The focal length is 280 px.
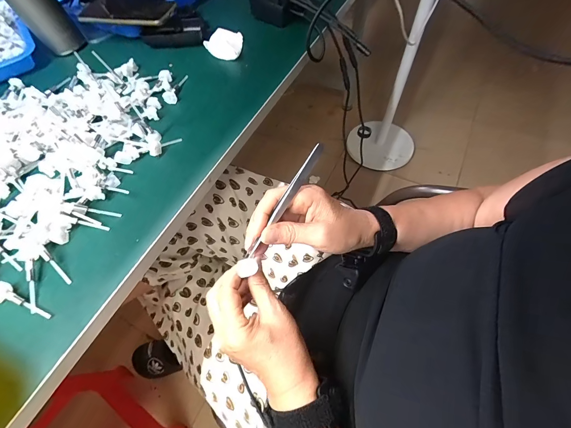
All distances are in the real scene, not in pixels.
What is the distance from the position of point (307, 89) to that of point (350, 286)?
1.16m

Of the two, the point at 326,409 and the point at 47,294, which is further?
the point at 47,294

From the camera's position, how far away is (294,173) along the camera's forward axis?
145.9cm

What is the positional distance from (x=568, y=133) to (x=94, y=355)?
7.331 ft

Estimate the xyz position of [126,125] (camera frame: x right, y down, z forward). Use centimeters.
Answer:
(-21.5, -11.9, 38.0)

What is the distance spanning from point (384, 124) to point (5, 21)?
1166 millimetres

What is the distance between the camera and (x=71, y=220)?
30.4 centimetres

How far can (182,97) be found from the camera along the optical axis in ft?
1.39

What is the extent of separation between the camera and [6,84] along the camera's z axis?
462 mm

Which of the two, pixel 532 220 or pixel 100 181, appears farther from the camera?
pixel 100 181

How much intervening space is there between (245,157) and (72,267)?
1.15 m

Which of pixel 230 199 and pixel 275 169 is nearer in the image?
pixel 230 199

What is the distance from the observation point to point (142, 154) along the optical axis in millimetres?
361

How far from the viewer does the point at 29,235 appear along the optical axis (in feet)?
0.98

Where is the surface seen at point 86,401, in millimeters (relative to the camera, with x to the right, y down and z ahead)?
(-473, 445, 666)

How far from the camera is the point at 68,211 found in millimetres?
302

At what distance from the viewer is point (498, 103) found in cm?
128.9

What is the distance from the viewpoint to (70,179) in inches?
12.85

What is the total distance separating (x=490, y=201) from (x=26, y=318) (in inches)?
19.64

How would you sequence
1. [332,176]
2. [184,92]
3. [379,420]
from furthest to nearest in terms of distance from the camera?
1. [332,176]
2. [184,92]
3. [379,420]

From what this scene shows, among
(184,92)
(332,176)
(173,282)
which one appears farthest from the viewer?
(332,176)

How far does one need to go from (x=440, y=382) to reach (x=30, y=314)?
360 mm

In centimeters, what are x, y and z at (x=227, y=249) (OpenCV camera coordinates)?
(-9.9, 6.2, 48.3)
